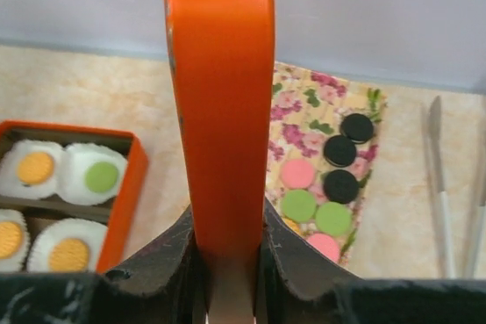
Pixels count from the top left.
Measured across, the green cookie at column 298, row 201 comes to 4.3 cm.
Of the floral cloth at column 316, row 98 and the orange cookie at column 3, row 234, the one farther from the camera is the floral cloth.
